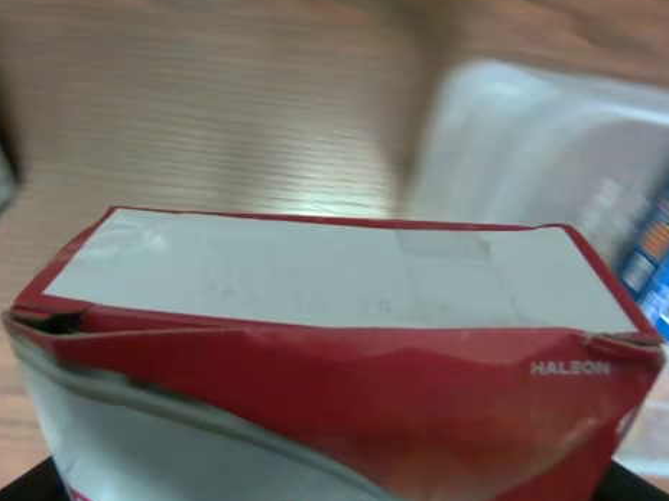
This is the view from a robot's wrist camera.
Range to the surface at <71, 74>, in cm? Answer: 19.1
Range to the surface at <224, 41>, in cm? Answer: 18.8
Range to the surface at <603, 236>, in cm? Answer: 24.5
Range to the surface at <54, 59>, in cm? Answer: 18.8
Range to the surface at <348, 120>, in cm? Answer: 20.8
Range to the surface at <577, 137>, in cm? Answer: 21.8
